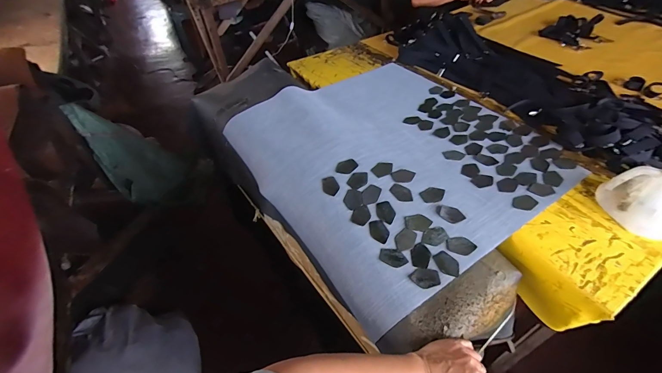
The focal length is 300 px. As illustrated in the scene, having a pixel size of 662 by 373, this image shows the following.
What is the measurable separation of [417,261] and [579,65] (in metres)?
1.03

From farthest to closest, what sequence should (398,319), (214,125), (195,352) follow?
(195,352) → (214,125) → (398,319)

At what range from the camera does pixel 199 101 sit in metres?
1.11

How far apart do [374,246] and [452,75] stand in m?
0.78

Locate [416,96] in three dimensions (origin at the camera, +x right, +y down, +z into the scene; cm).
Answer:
(28.4, -29.9, 100.1)

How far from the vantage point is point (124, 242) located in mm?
1312

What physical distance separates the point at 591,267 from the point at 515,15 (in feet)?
4.59

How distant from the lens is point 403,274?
22.82 inches

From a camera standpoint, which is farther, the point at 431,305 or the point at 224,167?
the point at 224,167

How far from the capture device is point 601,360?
134.2 centimetres

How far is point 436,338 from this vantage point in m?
0.52

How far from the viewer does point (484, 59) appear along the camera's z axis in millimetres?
1068

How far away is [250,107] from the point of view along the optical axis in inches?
38.30

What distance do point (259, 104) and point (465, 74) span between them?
28.26 inches

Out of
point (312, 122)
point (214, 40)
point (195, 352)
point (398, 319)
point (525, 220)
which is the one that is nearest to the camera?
point (398, 319)

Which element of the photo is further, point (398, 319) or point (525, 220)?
point (525, 220)

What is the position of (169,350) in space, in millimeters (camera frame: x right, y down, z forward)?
(-590, 598, 1097)

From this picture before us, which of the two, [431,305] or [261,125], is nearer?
[431,305]

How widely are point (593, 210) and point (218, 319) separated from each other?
1743mm

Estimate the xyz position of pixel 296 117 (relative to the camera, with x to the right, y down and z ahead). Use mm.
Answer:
(-101, -202, 887)

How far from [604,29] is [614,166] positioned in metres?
0.92

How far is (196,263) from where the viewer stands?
1.72 m

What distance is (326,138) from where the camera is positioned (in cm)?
81.0
